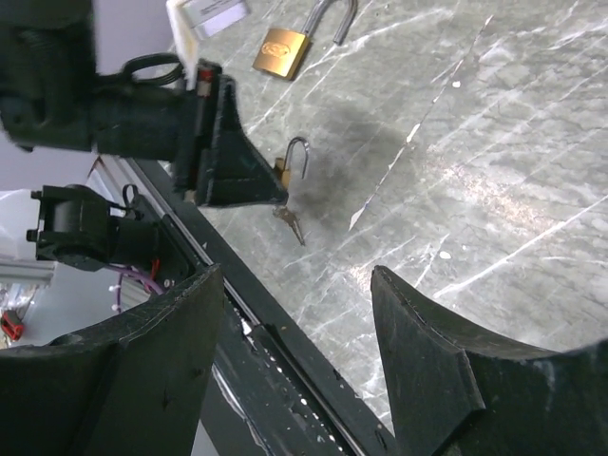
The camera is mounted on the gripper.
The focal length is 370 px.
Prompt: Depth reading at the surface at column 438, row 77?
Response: ~0.318 m

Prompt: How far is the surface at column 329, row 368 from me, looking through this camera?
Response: ~0.327 m

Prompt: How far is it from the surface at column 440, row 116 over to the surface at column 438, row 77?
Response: ~0.037 m

